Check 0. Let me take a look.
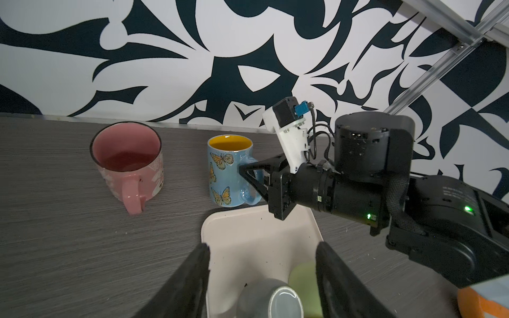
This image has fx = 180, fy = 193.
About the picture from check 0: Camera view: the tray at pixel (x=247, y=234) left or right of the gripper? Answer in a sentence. Relative to the end effector, the tray at pixel (x=247, y=234) falls on the left.
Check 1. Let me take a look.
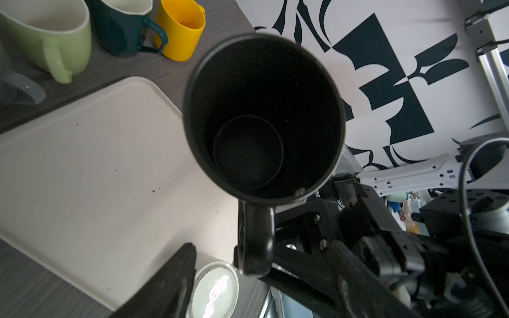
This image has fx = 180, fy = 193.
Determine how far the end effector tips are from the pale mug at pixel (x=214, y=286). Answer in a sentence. Measured at the fingertips, my distance to the pale mug at pixel (x=214, y=286) is 0.216 m.
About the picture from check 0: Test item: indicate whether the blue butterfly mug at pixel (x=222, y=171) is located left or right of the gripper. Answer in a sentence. To bring the tool in line with the blue butterfly mug at pixel (x=222, y=171), nudge it left.
